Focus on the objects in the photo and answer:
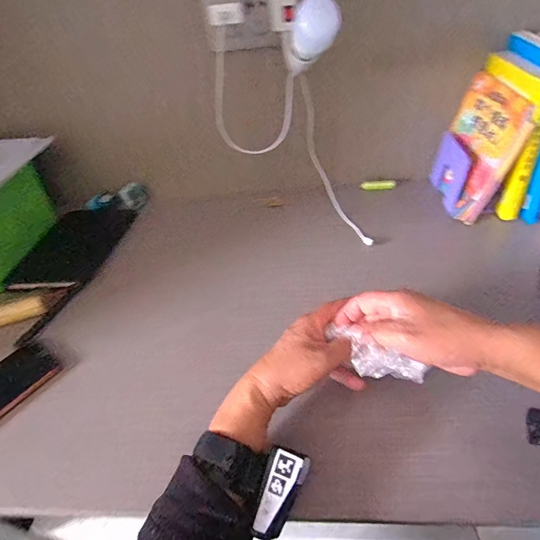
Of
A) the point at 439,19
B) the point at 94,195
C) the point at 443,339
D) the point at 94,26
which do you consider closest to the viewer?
the point at 443,339

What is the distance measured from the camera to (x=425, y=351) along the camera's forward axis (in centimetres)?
30.8

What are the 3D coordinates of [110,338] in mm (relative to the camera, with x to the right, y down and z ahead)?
(-222, 96, 510)

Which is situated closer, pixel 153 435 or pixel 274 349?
pixel 274 349

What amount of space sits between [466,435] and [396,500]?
10.1 cm

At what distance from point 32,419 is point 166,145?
1.715 ft

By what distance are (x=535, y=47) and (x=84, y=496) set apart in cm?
78.2

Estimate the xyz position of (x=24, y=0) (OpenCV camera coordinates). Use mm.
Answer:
(-390, -428, 580)

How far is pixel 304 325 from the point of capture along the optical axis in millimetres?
372

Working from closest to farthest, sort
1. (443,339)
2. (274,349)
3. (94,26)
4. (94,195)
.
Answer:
1. (443,339)
2. (274,349)
3. (94,26)
4. (94,195)

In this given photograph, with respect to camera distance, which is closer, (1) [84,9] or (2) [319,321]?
(2) [319,321]

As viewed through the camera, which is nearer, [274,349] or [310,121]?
[274,349]

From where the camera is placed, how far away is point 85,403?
0.45m

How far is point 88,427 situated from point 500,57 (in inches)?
30.06

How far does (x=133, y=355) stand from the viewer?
0.49 m

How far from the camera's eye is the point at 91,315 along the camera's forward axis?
537 mm

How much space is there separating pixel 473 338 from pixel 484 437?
5.87 inches

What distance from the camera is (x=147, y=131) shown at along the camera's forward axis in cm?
72.1

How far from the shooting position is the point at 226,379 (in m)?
0.45

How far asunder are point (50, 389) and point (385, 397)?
1.340ft

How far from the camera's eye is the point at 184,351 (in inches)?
19.41

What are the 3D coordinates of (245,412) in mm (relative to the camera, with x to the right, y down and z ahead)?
(-22, 129, 330)

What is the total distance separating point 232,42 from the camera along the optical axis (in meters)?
0.56
